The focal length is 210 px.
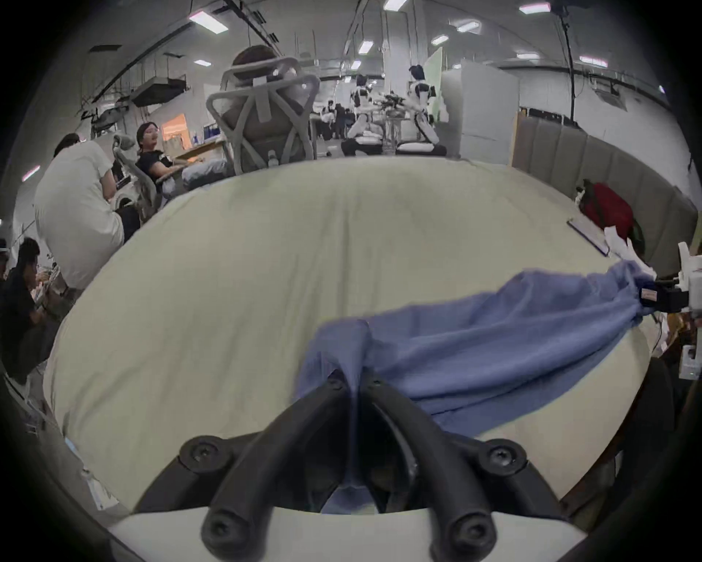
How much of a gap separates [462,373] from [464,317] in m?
0.064

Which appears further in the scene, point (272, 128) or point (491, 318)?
point (272, 128)

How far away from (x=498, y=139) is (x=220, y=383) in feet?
12.402

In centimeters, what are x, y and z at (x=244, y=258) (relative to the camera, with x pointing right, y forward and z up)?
(-16.6, 29.2, 3.5)

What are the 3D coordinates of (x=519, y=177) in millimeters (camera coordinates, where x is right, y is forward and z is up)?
(788, 686, 490)

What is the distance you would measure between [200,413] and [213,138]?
2009mm

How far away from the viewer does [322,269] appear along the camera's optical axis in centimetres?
26.0

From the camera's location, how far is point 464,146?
7.673ft

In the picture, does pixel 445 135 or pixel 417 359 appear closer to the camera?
pixel 417 359

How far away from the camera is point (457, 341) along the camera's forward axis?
141 mm

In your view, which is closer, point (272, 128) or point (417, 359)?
point (417, 359)

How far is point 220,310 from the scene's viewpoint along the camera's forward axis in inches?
8.49

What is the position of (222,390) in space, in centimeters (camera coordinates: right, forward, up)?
(-11.4, 14.5, -9.6)

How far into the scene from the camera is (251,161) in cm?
88.1

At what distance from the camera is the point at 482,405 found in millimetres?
123

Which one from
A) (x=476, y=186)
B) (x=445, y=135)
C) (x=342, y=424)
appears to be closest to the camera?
(x=342, y=424)

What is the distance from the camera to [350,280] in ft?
0.791

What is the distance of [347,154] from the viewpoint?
312.3cm

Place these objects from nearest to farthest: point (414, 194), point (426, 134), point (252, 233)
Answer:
point (252, 233), point (414, 194), point (426, 134)

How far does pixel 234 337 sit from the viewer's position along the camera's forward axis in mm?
187

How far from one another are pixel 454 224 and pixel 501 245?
0.092 m

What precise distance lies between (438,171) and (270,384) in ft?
2.520

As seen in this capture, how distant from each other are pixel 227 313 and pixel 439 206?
1.381 ft
